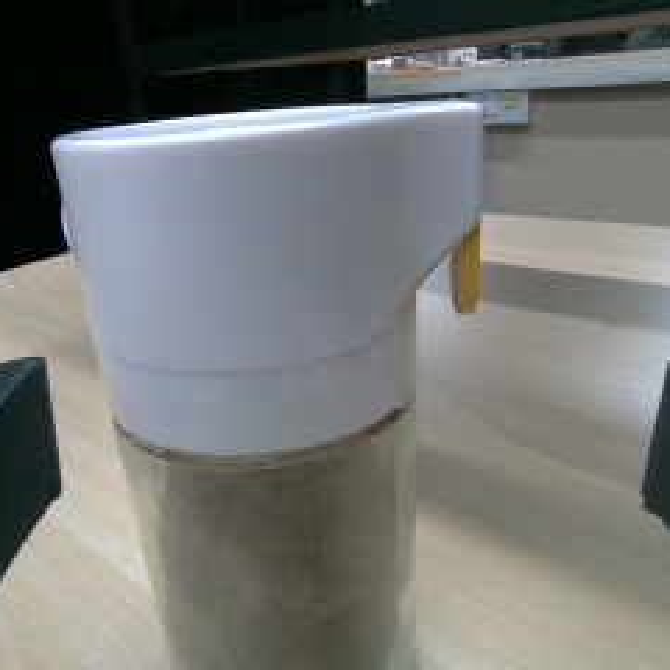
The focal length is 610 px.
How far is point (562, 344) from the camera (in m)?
0.367
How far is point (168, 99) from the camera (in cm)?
146.2
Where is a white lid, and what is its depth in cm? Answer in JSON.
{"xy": [266, 224], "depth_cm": 8.9}
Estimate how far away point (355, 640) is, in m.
0.137
